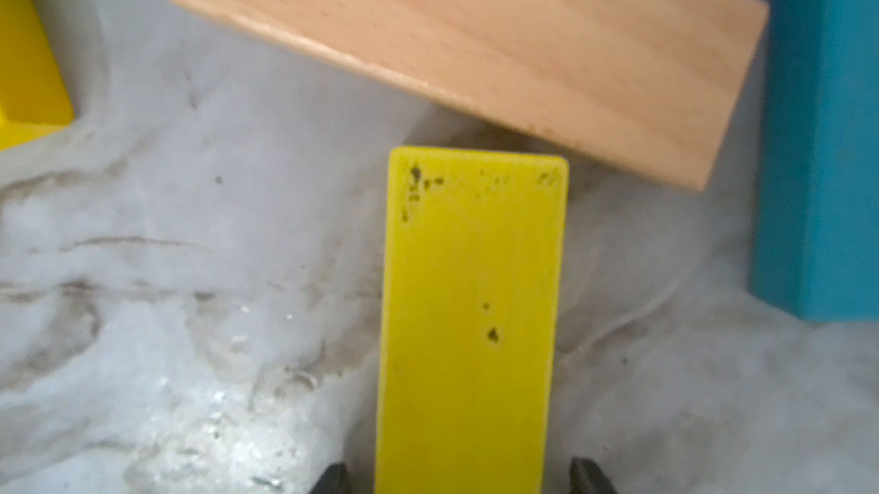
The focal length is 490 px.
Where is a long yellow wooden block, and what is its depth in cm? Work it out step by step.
Pixel: (476, 208)
Endpoints: (379, 396), (547, 406)
Apparent span = sqrt((547 - 379)^2 + (406 - 396)^2) = 168 px
Physical span ≈ 2.6 cm
Distance from the camera = focal length * physical span / apparent span = 490 * 2.6 / 168 = 7.6 cm
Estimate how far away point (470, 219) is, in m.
0.072
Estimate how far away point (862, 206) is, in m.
0.080
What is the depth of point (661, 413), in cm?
9.6
